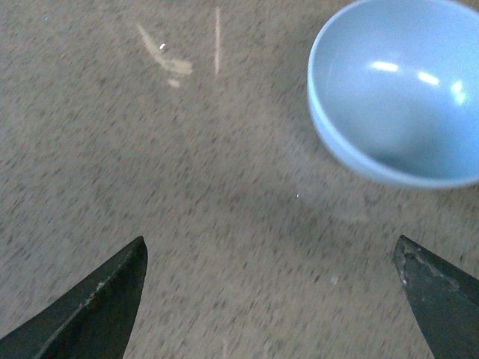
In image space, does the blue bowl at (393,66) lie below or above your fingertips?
The blue bowl at (393,66) appears above the fingertips in the frame.

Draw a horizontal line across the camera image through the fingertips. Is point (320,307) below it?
Yes.

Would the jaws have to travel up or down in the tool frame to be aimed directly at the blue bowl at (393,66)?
The gripper should go up.

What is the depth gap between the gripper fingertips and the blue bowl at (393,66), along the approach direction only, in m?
The blue bowl at (393,66) is 0.168 m ahead.

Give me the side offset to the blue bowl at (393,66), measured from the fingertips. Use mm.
I'd say 112 mm to the right.

